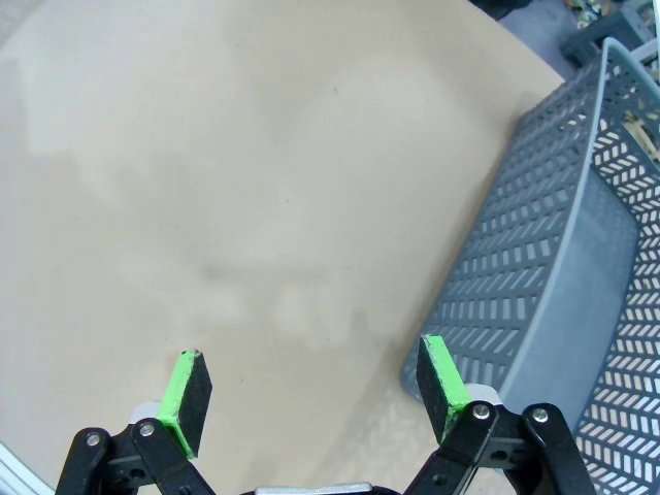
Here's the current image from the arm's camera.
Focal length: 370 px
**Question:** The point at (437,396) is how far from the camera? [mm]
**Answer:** 109 mm.

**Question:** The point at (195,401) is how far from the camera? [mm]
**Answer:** 113 mm.

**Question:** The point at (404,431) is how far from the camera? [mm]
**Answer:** 252 mm.

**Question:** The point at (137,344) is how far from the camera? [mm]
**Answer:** 225 mm.

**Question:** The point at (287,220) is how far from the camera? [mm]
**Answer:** 254 mm.

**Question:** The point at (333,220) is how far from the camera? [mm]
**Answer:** 260 mm.

